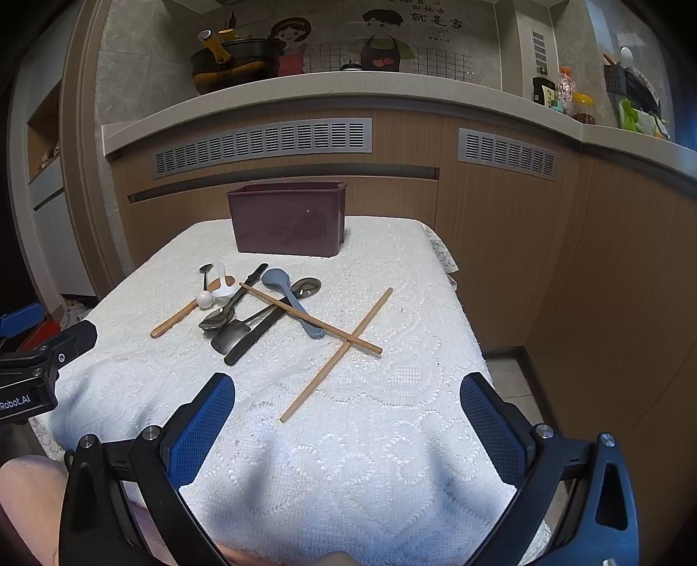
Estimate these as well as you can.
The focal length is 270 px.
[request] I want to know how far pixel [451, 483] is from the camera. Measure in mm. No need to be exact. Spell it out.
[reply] One hundred thirty-four millimetres.
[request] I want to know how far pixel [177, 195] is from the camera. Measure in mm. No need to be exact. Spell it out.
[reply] Five hundred eighty-eight millimetres.
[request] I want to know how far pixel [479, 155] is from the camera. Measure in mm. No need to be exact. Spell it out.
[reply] Four hundred ninety-five millimetres.
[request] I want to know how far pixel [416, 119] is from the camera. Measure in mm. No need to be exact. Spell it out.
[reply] Four hundred seventy-one millimetres.
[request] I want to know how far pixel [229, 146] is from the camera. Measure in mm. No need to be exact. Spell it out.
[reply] Five hundred twenty-one millimetres.
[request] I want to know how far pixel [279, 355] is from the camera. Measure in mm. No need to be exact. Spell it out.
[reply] Two hundred thirty-nine millimetres.
